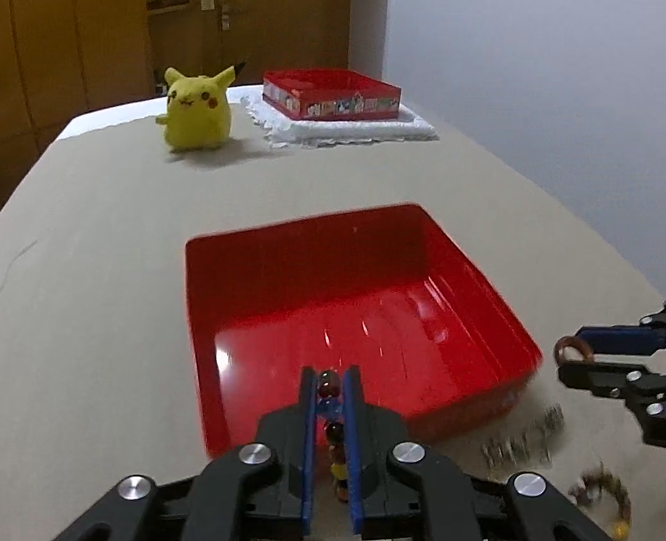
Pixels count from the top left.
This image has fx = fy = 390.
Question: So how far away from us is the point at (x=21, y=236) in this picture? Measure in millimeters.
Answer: 461 mm

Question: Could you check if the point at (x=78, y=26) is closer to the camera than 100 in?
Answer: yes

